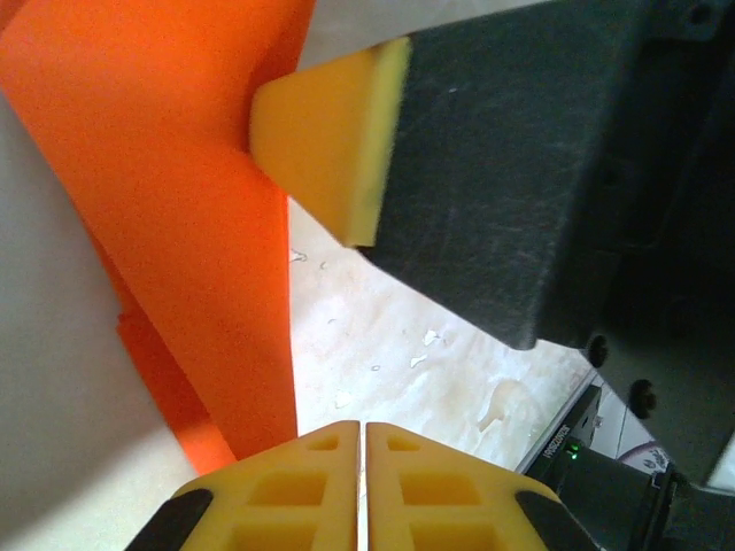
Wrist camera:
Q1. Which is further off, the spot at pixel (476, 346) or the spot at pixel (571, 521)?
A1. The spot at pixel (476, 346)

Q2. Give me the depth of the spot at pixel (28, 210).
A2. Approximately 7.0 centimeters

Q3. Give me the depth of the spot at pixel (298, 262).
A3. Approximately 11.5 centimeters

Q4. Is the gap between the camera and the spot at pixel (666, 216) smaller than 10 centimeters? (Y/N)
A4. Y

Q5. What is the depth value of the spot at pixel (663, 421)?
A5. Approximately 6.8 centimeters

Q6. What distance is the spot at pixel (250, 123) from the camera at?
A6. Approximately 9.2 centimeters

